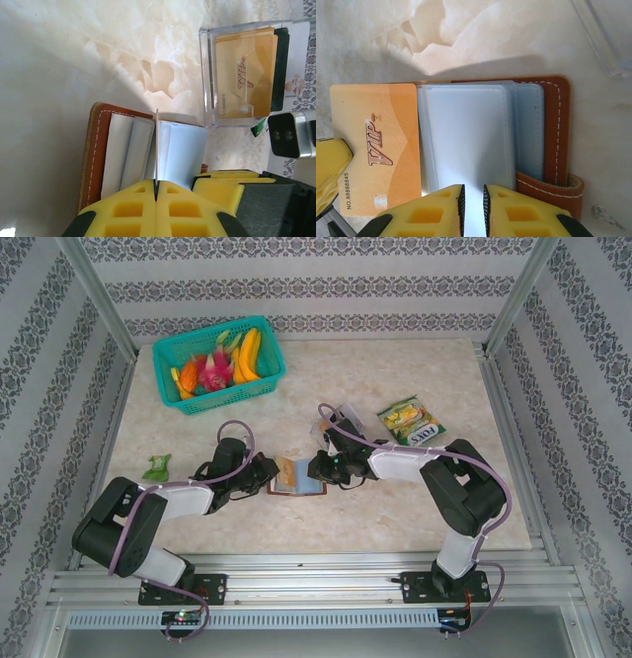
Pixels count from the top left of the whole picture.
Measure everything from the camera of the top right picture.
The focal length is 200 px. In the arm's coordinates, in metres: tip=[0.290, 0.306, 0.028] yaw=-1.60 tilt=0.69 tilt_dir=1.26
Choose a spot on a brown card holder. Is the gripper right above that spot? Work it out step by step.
Brown card holder: at (555, 128)
Where the gripper would land: (480, 190)
Gap right in the image ≈ 0.029 m
Gap up in the image ≈ 0.035 m
Image right, in the arm's axes = (cos(yaw), sin(yaw)) = (cos(-1.60), sin(-1.60)) = (-0.029, -1.000)
Image up, in the arm's axes = (-sin(yaw), cos(yaw)) = (1.000, -0.029)
Move = gap right × image right + gap up × image up = 0.029 × (-0.029, -1.000) + 0.035 × (1.000, -0.029) = (0.034, -0.030) m
Target = tip + move = (0.290, 0.306) + (0.034, -0.030) = (0.324, 0.276) m
Distance to move = √(0.034² + (-0.030)²) = 0.045 m
Lined up (within 0.02 m)? 0.045 ≥ 0.02, so no
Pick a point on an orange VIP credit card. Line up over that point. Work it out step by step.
Orange VIP credit card: at (375, 148)
Where the gripper would land: (480, 190)
Gap right in the image ≈ -0.069 m
Gap up in the image ≈ 0.010 m
Image right, in the arm's axes = (cos(yaw), sin(yaw)) = (cos(-1.60), sin(-1.60)) = (-0.029, -1.000)
Image up, in the arm's axes = (-sin(yaw), cos(yaw)) = (1.000, -0.029)
Move = gap right × image right + gap up × image up = -0.069 × (-0.029, -1.000) + 0.010 × (1.000, -0.029) = (0.012, 0.069) m
Target = tip + move = (0.290, 0.306) + (0.012, 0.069) = (0.302, 0.375) m
Distance to move = √(0.012² + 0.069²) = 0.070 m
Lined up already (within 0.02 m)? 0.070 ≥ 0.02, so no
